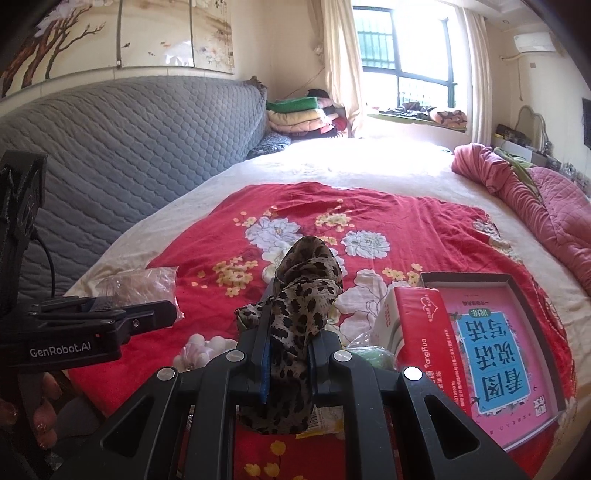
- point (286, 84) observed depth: 87.6 in
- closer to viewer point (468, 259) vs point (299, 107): point (468, 259)
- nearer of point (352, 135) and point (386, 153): point (386, 153)
